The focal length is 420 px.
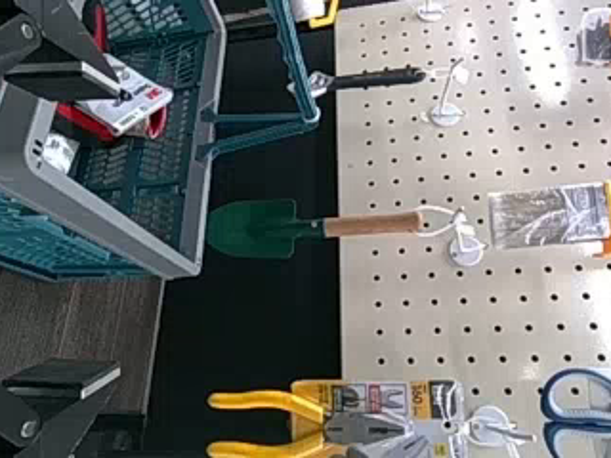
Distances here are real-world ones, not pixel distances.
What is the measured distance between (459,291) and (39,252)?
1.317 ft

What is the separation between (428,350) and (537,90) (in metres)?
0.34

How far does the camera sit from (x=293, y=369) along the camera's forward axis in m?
0.50

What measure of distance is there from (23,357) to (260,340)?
25.2 cm

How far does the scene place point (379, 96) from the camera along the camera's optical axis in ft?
1.78

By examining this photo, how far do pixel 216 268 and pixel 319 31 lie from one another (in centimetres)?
39.4

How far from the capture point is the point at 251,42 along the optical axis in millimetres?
691

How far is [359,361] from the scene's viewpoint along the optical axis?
42.8 cm

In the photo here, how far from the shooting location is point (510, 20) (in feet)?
1.79

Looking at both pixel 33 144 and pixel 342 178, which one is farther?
pixel 342 178

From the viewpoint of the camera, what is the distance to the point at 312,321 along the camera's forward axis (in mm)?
516

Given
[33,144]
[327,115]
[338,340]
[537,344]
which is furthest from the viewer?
[327,115]

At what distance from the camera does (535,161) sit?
0.47m

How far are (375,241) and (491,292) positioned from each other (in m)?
0.13

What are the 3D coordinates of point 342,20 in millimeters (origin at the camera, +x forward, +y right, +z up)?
(608, 55, 309)

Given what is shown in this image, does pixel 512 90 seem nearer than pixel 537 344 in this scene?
No

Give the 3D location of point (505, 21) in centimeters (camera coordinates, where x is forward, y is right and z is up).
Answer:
(54.8, 26.7, 27.8)

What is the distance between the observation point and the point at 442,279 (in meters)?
0.44

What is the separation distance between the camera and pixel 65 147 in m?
0.40

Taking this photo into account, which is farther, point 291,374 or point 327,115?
point 327,115

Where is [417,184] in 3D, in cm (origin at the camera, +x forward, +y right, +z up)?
(48.4, 13.1, 5.3)

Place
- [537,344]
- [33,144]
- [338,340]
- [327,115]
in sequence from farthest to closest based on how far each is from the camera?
1. [327,115]
2. [338,340]
3. [537,344]
4. [33,144]

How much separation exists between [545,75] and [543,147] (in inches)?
4.16
